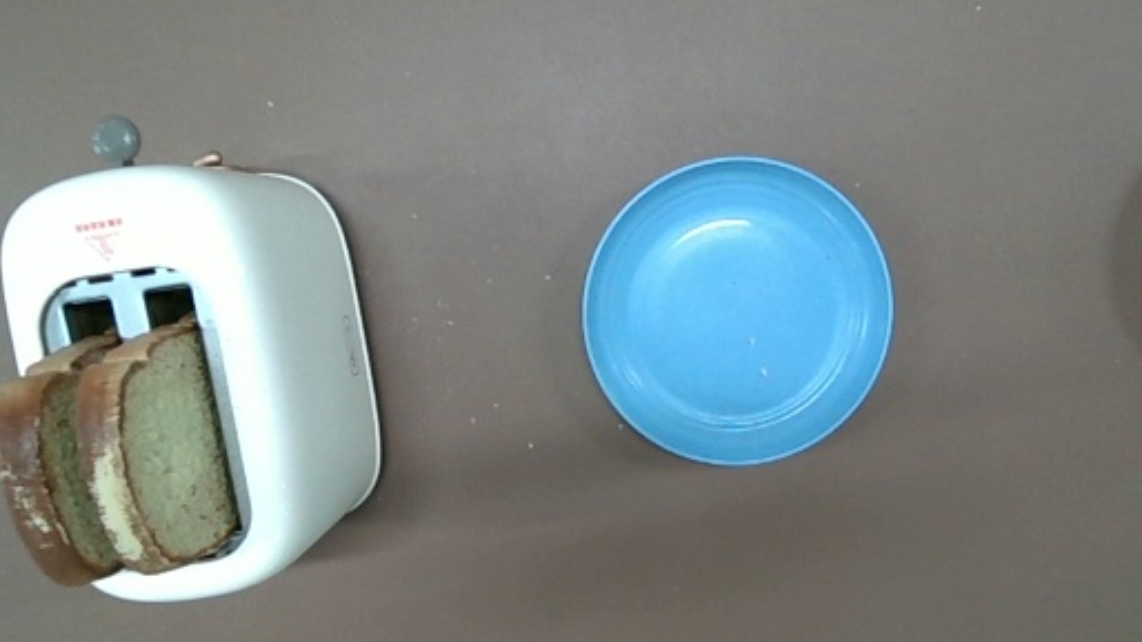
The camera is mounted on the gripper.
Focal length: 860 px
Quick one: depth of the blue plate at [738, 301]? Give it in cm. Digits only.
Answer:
57.0
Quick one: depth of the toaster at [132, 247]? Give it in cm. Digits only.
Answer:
42.1
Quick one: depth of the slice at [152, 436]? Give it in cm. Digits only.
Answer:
39.0
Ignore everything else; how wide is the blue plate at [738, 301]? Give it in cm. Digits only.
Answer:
19.8
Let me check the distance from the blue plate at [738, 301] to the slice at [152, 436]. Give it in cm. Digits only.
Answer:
35.3
